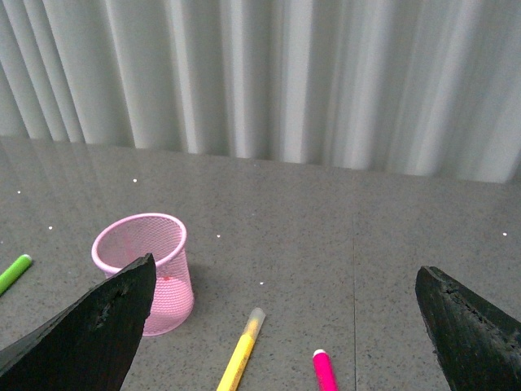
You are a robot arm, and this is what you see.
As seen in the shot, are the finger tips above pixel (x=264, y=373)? Yes.
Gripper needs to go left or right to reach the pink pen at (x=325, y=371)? For alignment with the pink pen at (x=325, y=371), the direction of travel is right.
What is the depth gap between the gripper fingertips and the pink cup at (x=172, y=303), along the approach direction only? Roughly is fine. Depth-wise, along the approach, the pink cup at (x=172, y=303) lies in front of the fingers by 155 millimeters.
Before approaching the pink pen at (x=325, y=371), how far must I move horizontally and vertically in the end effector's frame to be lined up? Aligning the claw with the pink pen at (x=325, y=371) in the gripper's frame takes 50 millimeters right and 210 millimeters down.
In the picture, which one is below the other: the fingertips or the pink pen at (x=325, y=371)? In the picture, the pink pen at (x=325, y=371) is below the fingertips.
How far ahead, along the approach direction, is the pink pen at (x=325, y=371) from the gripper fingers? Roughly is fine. The forward distance from the fingertips along the gripper's axis to the pink pen at (x=325, y=371) is 98 millimeters.
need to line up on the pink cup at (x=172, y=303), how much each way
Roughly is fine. For a straight-on approach to the pink cup at (x=172, y=303), shift the end effector 97 millimeters left and 186 millimeters down.
